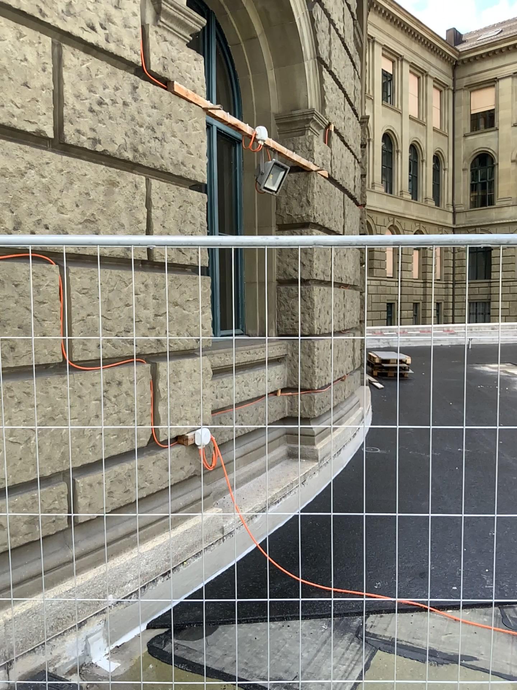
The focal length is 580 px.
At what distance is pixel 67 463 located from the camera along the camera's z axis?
2.65 meters

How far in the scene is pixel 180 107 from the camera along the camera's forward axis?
335 centimetres

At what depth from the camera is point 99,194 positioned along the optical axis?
9.25ft

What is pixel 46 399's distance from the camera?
2.60 metres

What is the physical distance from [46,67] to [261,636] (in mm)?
2924

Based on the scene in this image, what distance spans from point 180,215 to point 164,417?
3.95ft

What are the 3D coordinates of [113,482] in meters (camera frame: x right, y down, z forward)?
(-0.76, 0.72, 2.99)

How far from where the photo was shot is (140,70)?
10.1 feet

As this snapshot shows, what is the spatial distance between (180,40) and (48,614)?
312 centimetres

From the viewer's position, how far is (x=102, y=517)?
2.92 metres

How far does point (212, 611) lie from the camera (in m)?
3.13

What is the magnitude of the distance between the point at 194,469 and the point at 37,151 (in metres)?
1.98

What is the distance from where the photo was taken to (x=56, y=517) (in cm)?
263

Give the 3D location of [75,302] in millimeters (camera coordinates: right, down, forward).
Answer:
(-851, -190, 2658)

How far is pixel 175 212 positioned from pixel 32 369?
1.43 metres

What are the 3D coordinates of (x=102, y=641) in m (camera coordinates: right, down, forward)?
(-0.77, 1.46, 2.81)

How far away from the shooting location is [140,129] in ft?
10.0
